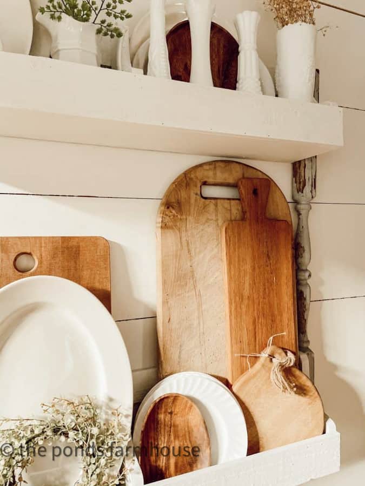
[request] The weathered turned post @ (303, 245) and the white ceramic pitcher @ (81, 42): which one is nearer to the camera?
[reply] the white ceramic pitcher
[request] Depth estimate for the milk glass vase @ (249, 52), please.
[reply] 112.5 cm
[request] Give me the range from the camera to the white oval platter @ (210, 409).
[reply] 112.4 cm
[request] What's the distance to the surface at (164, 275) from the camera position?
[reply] 115.9 cm
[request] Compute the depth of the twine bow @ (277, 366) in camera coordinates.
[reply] 117.6 cm
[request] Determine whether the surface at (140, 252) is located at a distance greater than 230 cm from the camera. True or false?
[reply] false
